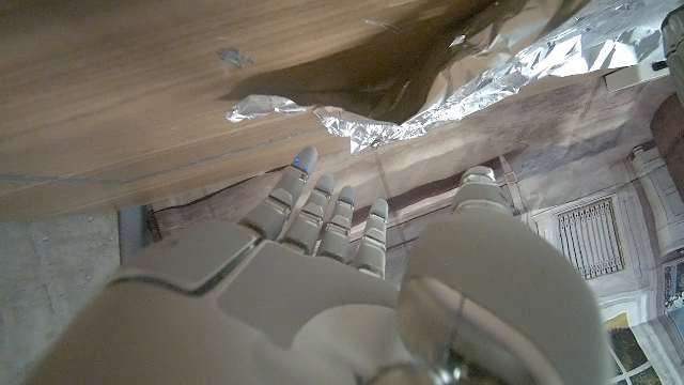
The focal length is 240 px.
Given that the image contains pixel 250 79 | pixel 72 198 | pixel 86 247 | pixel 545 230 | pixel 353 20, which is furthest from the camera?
pixel 545 230

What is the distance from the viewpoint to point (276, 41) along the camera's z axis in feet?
0.487

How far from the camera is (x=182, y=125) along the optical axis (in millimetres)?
228

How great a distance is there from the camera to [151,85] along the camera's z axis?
6.13 inches

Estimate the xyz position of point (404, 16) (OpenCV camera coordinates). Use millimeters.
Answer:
(39, -115, 160)

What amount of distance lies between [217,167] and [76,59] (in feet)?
1.081

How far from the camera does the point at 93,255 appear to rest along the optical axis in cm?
51.5

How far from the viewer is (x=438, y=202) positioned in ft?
2.044

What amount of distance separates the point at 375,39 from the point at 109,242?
0.720 m

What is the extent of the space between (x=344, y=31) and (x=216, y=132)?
0.181 metres

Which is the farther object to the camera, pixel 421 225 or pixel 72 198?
pixel 421 225

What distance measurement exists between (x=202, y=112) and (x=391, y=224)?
19.74 inches

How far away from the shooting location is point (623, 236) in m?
0.616

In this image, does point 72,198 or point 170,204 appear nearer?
point 72,198

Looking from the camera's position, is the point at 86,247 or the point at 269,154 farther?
the point at 86,247

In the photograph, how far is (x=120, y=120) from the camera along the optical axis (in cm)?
18.8

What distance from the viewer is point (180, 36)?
125mm

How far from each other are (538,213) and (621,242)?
23.3 cm

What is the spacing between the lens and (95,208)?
1.553ft

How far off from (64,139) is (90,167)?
9.4 centimetres

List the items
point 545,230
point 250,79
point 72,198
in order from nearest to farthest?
point 250,79 → point 72,198 → point 545,230

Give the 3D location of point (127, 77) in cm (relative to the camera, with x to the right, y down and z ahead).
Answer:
(-13.2, -6.9, 14.4)

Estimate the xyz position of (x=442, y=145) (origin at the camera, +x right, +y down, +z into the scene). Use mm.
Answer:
(257, -135, 631)
